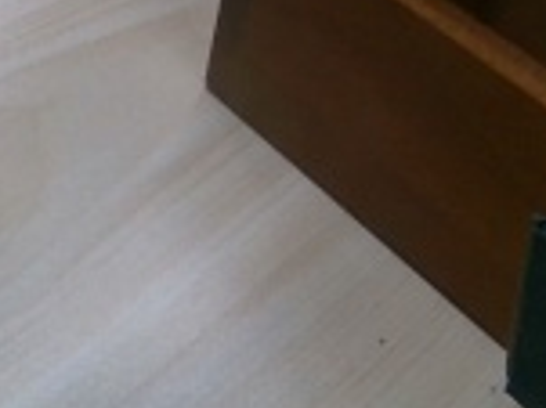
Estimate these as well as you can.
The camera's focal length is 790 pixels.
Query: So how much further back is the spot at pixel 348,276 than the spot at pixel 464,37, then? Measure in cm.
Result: approx. 3 cm
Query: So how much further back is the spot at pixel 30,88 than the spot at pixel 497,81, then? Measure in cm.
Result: approx. 4 cm
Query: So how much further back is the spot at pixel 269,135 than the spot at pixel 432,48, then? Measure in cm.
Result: approx. 4 cm
